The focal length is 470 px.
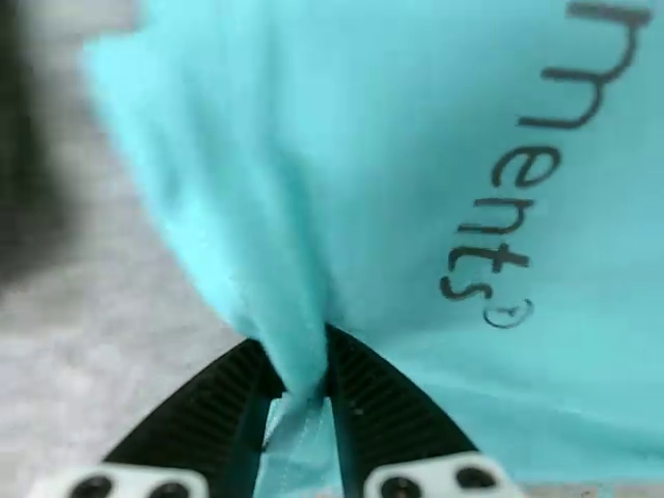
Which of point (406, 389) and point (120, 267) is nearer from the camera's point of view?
point (406, 389)

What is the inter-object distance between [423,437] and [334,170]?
5.7cm

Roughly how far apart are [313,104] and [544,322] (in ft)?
0.289

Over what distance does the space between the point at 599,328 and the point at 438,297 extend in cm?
4.5

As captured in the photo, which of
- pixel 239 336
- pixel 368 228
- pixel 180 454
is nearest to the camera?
pixel 180 454

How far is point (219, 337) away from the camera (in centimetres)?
14.7

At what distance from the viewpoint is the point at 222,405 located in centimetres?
9.1

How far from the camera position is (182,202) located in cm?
11.0

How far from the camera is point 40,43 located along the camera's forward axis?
0.296 ft

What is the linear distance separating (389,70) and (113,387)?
14.4 cm

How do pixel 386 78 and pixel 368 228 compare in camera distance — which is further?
pixel 368 228

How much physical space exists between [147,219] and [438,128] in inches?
2.84

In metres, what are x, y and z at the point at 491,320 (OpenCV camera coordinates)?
(0.048, 0.022, 0.133)

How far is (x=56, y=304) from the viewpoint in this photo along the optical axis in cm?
14.0

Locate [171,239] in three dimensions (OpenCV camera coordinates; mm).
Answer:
(-38, -1, 118)

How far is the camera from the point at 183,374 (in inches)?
6.35

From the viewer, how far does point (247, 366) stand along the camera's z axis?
0.336ft

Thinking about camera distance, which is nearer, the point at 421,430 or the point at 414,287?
the point at 421,430

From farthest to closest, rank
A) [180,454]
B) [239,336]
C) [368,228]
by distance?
[239,336] → [368,228] → [180,454]

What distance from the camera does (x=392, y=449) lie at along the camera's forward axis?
0.081 metres

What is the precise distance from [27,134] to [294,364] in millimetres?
80

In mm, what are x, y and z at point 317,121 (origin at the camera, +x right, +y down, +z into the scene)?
(-1, -25, 99)

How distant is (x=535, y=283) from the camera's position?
0.125 meters
